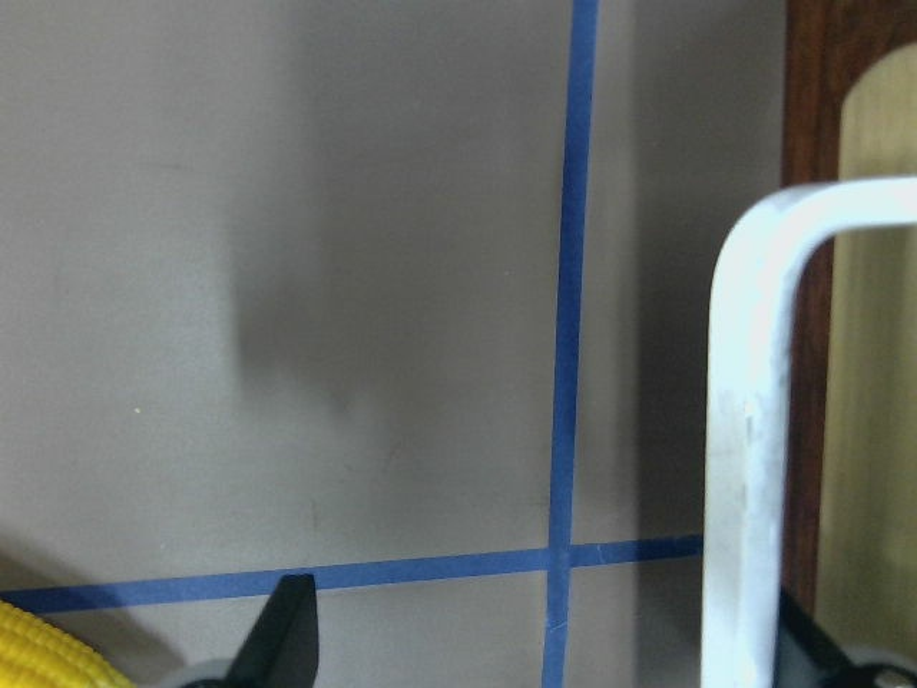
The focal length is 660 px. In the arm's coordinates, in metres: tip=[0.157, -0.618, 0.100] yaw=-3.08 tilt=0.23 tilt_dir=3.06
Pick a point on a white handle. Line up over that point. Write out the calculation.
White handle: pixel (745, 429)
Going straight down, the gripper lands at: (434, 453)
Gap right in the image ≈ 0.044 m
Gap up in the image ≈ 0.041 m
Image right, in the arm's axes = (cos(yaw), sin(yaw)) = (cos(-3.08), sin(-3.08)) = (-0.998, -0.062)
Image up, in the arm's axes = (-sin(yaw), cos(yaw)) = (0.062, -0.998)
Move = gap right × image right + gap up × image up = 0.044 × (-0.998, -0.062) + 0.041 × (0.062, -0.998) = (-0.041, -0.044) m
Goal = tip + move = (0.157, -0.618) + (-0.041, -0.044) = (0.116, -0.662) m
Length of the move = √((-0.041)² + (-0.044)²) = 0.060 m
Lined up before the move (within 0.02 m)? 0.060 ≥ 0.02, so no
